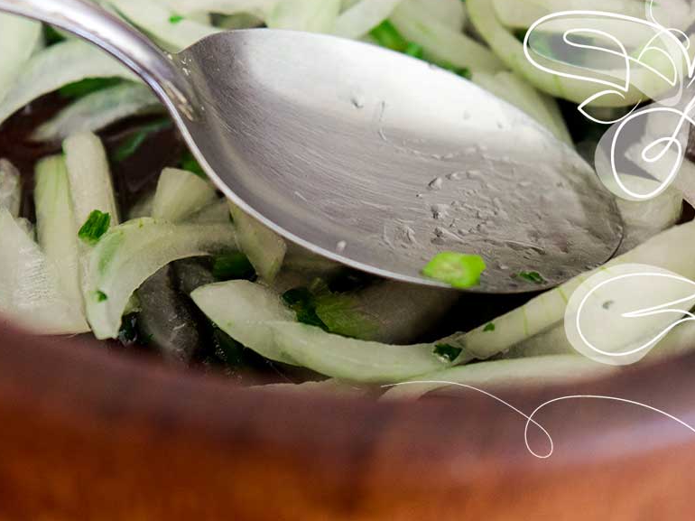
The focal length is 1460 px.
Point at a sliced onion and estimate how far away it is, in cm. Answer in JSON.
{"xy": [661, 249], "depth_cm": 18.6}
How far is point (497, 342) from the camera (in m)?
0.18
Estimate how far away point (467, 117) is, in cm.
20.7
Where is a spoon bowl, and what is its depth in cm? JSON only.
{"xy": [390, 159], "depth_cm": 20.1}
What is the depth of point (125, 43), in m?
0.20
